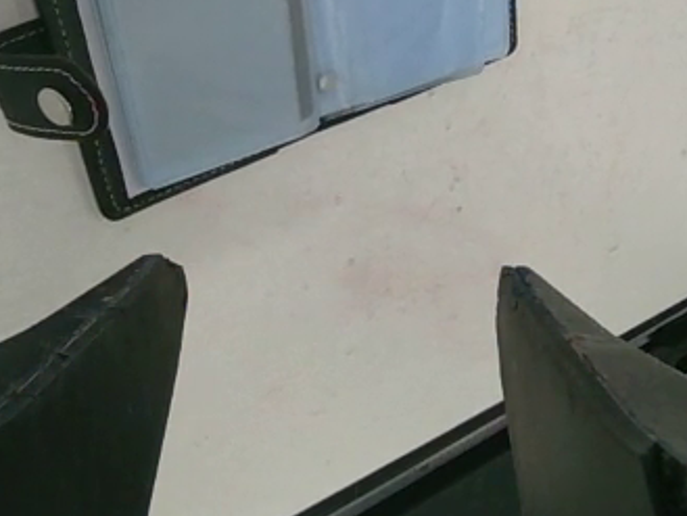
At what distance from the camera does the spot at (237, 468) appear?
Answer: Approx. 13.4in.
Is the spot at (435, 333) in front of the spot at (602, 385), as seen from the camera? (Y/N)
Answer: N.
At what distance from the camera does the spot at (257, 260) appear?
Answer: Approx. 11.9in.
